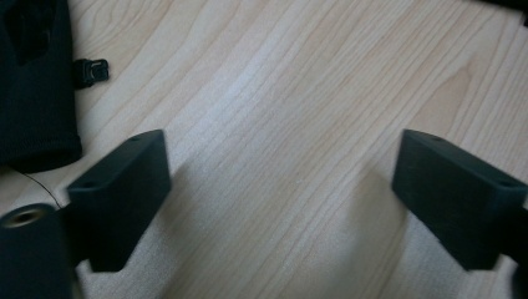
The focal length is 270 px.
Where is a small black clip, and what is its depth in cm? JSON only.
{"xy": [90, 70], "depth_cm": 11.6}
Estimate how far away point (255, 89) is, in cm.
11.6
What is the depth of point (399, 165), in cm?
8.8
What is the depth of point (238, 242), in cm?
9.2
